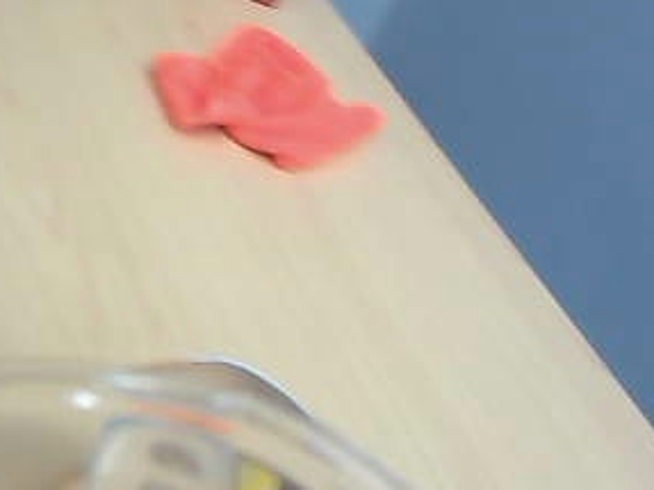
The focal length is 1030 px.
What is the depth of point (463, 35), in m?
2.366
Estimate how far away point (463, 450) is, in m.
0.573
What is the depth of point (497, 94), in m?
2.232
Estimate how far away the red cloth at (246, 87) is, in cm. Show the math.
Physical size ≈ 17.0 cm
Edge pixels: (159, 55), (371, 133)
Apparent size = sqrt((371 - 159)^2 + (133 - 55)^2) = 226 px
Distance = focal length * physical size / apparent size = 1030 * 17.0 / 226 = 77.5 cm
